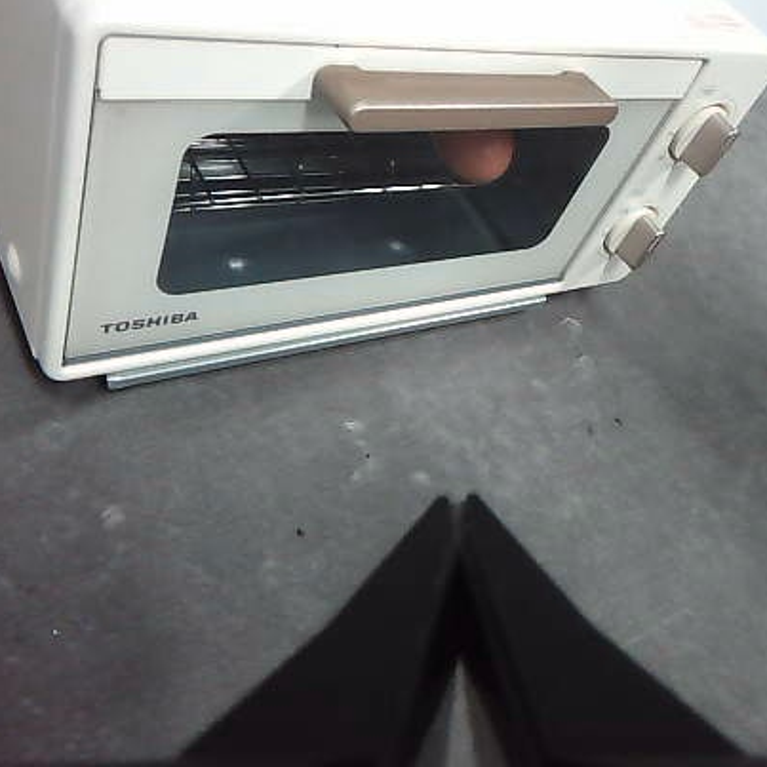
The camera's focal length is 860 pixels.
**Question:** How far is the oven near <353, 101> laterally from where the fingertips are (centimeters)? Answer in a sentence.
**Answer:** The left/right gap between the gripper fingers and the oven near <353, 101> measures 3.8 cm left.

**Question:** Would the oven near <353, 101> remain out ahead of the end effector after it moves 40 cm forward? Reply YES or NO.
**Answer:** NO.

**Question:** State the up/down offset of the oven near <353, 101> from the gripper's pointing line in the end effector's frame. (in centimeters) Answer in a sentence.
**Answer:** To line the gripper up with the oven near <353, 101> in its own frame, it must move 3.4 cm up.

